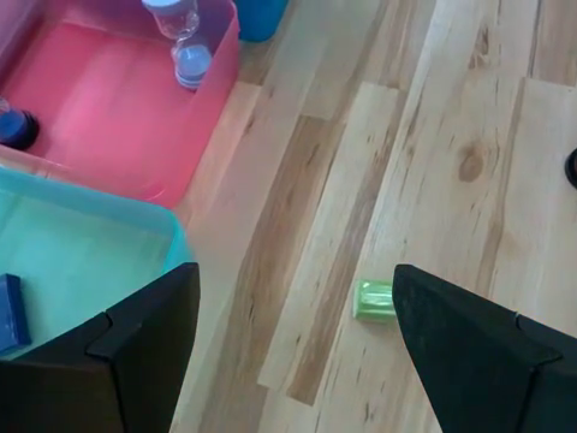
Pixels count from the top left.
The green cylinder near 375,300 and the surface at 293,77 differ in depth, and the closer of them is the green cylinder near 375,300.
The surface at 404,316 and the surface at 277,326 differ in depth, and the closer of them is the surface at 404,316.
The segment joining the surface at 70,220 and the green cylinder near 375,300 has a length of 27.4 centimetres.
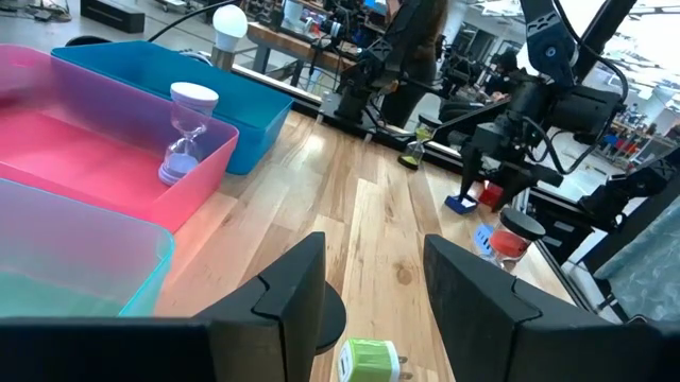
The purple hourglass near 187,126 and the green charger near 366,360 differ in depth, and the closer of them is the green charger.
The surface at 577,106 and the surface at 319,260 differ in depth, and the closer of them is the surface at 319,260.
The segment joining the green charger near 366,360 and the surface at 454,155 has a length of 63.6 centimetres.
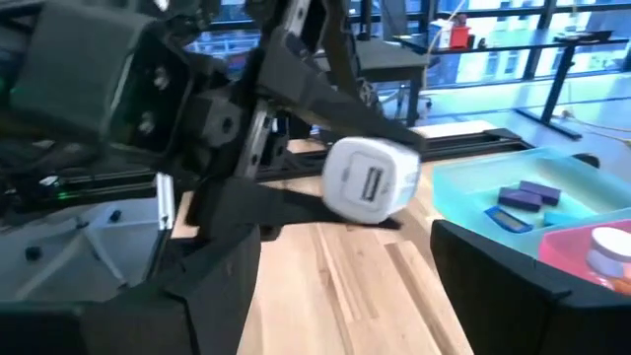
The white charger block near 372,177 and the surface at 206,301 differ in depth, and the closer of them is the surface at 206,301.
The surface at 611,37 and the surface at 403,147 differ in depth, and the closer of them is the surface at 403,147.
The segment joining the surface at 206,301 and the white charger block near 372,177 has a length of 7.1 centimetres.
